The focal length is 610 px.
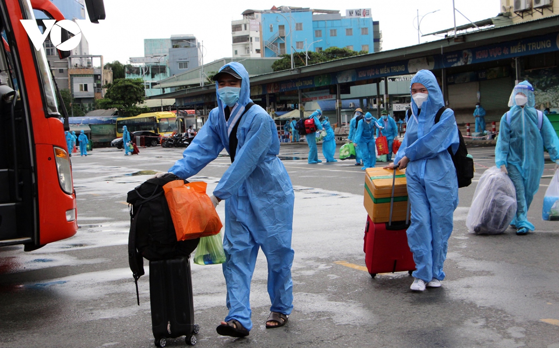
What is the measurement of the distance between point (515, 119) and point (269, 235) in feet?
14.1

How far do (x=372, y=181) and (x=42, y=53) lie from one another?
3.25 meters

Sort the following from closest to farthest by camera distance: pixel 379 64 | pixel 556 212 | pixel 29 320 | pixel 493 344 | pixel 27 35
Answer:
1. pixel 493 344
2. pixel 29 320
3. pixel 27 35
4. pixel 556 212
5. pixel 379 64

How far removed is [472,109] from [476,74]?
5.81ft

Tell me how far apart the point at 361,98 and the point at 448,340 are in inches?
2284

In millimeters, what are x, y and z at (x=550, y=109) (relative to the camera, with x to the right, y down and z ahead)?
(11585, -2749, 26203)

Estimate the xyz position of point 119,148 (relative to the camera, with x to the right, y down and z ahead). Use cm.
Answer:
(-1404, -220, 5359)

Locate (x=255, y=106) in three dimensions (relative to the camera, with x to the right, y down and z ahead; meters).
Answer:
(-0.16, -0.45, 4.12)

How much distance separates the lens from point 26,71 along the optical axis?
527cm

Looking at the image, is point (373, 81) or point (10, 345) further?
point (373, 81)

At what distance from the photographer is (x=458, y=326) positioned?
13.0ft

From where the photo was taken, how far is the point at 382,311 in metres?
4.36

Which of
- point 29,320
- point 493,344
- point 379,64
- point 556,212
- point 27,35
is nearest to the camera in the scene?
point 493,344

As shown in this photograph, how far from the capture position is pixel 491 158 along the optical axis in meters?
18.6

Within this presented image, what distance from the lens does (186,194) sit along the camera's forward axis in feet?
12.1

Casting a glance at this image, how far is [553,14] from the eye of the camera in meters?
33.5

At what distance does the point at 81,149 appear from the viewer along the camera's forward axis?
133 ft

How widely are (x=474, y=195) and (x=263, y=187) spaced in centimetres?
419

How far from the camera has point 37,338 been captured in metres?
4.06

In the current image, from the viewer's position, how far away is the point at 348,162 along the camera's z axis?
20844 millimetres

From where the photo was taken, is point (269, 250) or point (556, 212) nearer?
point (269, 250)

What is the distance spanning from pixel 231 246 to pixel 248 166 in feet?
1.71

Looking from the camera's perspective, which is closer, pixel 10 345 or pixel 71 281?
pixel 10 345
